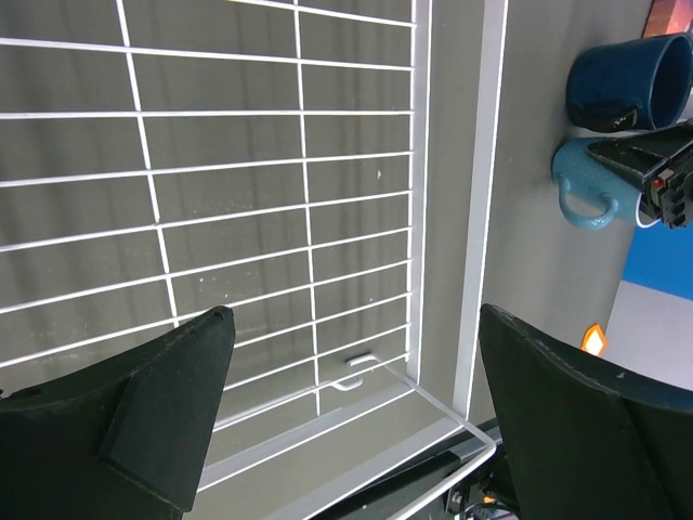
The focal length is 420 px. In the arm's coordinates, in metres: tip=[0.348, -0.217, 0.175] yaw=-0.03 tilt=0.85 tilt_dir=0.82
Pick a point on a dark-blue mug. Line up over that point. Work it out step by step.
Dark-blue mug: pixel (626, 86)
Spot straight below the gripper: (211, 238)
Gap right in the picture ≈ 0.378 m
Gap up in the picture ≈ 0.108 m
Picture right, in the arm's axes = (cos(yaw), sin(yaw)) = (cos(-0.03), sin(-0.03)) = (1.000, -0.030)
Picture up, in the arm's axes = (-sin(yaw), cos(yaw)) = (0.030, 1.000)
Move = gap right × picture right + gap up × picture up = 0.378 × (1.000, -0.030) + 0.108 × (0.030, 1.000) = (0.381, 0.097) m
New position = tip + move = (0.348, -0.217) + (0.381, 0.097) = (0.729, -0.120) m
Length of the move = √(0.381² + 0.097²) = 0.393 m
Lined up before moving (within 0.02 m)? 0.393 ≥ 0.02, so no
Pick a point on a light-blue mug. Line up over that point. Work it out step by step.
Light-blue mug: pixel (580, 178)
Spot straight below the gripper: (211, 238)
Gap right in the picture ≈ 0.367 m
Gap up in the picture ≈ 0.021 m
Picture right, in the arm's axes = (cos(yaw), sin(yaw)) = (cos(-0.03), sin(-0.03)) = (1.000, -0.030)
Picture up, in the arm's axes = (-sin(yaw), cos(yaw)) = (0.030, 1.000)
Move = gap right × picture right + gap up × picture up = 0.367 × (1.000, -0.030) + 0.021 × (0.030, 1.000) = (0.368, 0.010) m
New position = tip + move = (0.348, -0.217) + (0.368, 0.010) = (0.716, -0.207) m
Length of the move = √(0.368² + 0.010²) = 0.368 m
Lined up before moving (within 0.02 m)? 0.368 ≥ 0.02, so no
